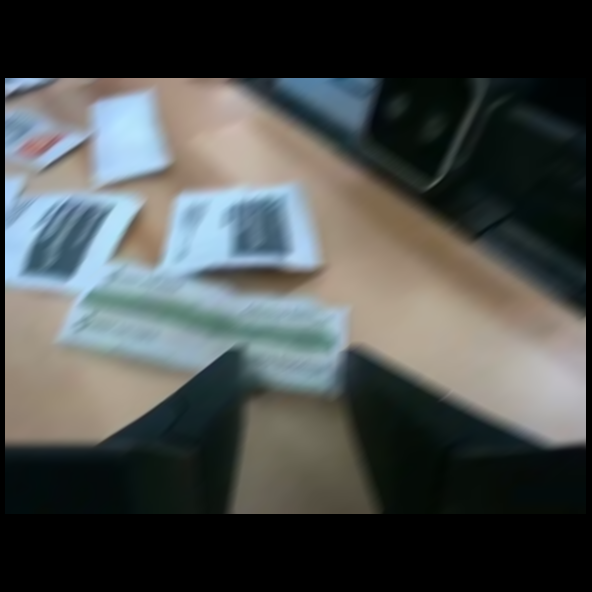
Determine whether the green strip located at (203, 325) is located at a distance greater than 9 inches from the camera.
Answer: nope
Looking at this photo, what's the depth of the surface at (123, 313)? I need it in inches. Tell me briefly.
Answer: 4.9 inches or so.
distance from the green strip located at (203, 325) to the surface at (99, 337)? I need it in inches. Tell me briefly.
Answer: Close to 1.3 inches.
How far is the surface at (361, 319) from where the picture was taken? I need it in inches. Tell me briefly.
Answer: Around 5.0 inches.
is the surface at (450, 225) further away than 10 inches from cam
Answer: nope
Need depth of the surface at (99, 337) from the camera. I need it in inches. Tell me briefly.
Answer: Maybe 4.6 inches.
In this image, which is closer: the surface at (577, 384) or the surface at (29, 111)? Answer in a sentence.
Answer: The surface at (577, 384) is in front.
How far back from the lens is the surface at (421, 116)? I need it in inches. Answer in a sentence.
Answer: I'd say 5.8 inches.
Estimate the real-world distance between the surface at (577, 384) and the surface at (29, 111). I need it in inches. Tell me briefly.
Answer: Somewhere around 11.1 inches.
